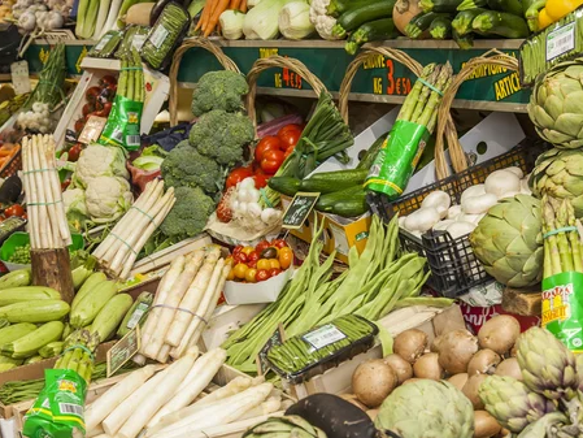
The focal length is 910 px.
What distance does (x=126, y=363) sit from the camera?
11.5 ft

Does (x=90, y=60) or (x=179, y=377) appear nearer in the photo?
(x=179, y=377)

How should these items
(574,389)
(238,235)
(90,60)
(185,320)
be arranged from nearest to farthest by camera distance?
(574,389), (185,320), (238,235), (90,60)

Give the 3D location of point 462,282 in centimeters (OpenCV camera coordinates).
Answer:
(61, 23, 324)

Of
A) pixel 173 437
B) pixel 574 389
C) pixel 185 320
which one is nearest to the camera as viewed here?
pixel 574 389

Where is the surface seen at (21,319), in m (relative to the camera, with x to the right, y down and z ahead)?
(-1.12, 0.41, 3.78)

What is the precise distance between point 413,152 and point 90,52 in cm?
338

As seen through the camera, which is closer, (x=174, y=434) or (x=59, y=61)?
(x=174, y=434)

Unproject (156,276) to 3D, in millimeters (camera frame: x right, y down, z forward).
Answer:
(-606, 256, 4107)

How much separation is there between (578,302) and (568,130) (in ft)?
2.25

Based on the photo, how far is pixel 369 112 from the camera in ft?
16.4

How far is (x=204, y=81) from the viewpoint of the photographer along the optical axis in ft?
16.4

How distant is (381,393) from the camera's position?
2.82 metres

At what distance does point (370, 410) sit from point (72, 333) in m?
1.40

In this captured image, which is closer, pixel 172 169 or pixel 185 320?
pixel 185 320

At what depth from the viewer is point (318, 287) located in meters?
3.61

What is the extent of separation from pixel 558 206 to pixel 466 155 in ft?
3.35

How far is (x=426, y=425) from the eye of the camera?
2.28m

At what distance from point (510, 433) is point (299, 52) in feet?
9.53

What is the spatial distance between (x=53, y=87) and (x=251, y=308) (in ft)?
12.7

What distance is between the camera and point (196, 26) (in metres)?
5.58

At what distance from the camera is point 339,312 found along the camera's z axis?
11.1 feet

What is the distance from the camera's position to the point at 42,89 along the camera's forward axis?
22.9 feet
